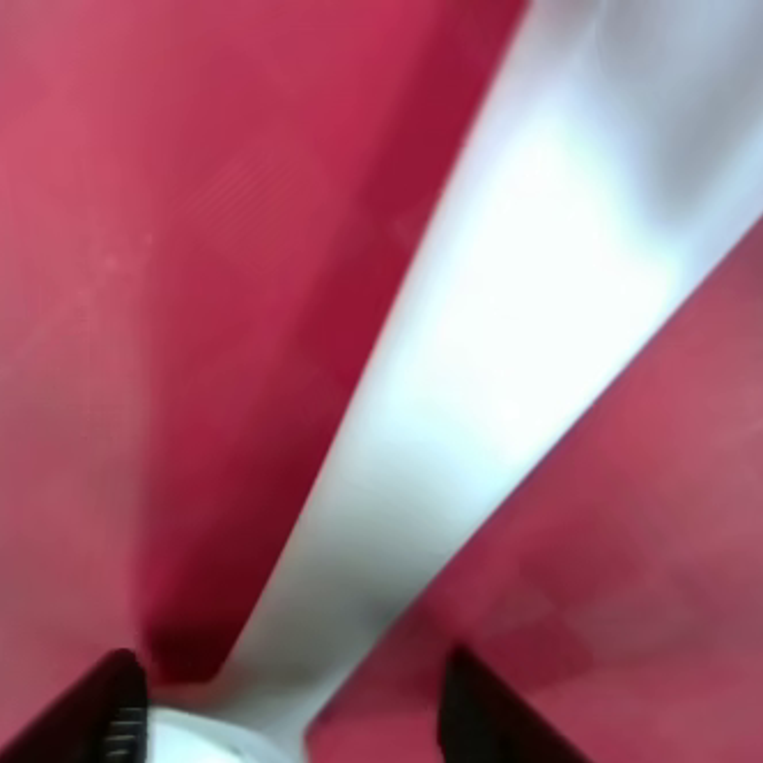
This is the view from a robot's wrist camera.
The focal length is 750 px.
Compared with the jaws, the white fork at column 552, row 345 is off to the right.
